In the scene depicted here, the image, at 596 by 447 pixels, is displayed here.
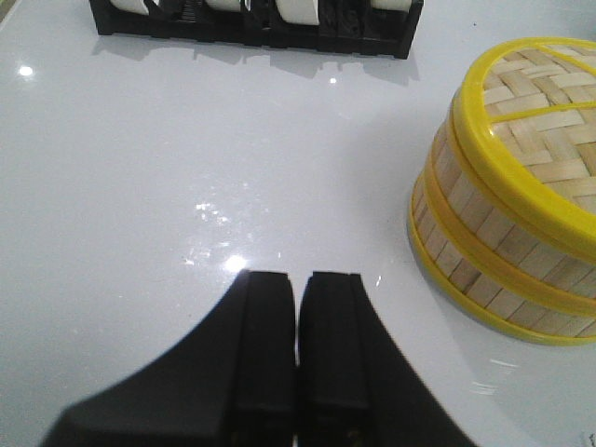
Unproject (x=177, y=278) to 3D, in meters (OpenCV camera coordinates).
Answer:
(-0.102, 0.064, 0.386)

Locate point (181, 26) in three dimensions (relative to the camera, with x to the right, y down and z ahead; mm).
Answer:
(-150, -225, 587)

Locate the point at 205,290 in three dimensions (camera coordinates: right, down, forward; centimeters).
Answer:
(-7.8, 7.3, 38.2)

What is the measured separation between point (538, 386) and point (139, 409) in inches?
14.77

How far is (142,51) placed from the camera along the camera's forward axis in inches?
22.71

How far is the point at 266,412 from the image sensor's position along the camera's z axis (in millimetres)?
72

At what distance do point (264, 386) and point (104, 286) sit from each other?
0.339 meters

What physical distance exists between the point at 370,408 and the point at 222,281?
0.327m

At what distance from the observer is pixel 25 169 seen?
0.445 m

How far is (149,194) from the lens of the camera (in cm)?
43.9

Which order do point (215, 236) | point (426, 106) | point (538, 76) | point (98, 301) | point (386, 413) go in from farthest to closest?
point (426, 106) > point (215, 236) > point (98, 301) > point (538, 76) > point (386, 413)

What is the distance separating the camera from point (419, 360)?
14.20 inches

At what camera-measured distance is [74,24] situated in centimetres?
59.9

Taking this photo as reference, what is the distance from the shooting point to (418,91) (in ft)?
1.882

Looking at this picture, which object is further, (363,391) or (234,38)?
(234,38)

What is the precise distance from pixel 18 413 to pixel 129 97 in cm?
33.7

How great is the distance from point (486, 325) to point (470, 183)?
13.4 centimetres

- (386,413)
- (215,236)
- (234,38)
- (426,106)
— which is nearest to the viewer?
(386,413)

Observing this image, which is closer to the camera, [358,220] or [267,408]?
[267,408]

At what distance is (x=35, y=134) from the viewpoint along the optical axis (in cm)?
47.5

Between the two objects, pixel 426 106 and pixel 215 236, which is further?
pixel 426 106

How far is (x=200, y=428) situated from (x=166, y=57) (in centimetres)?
57.5

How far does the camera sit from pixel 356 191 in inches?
18.26
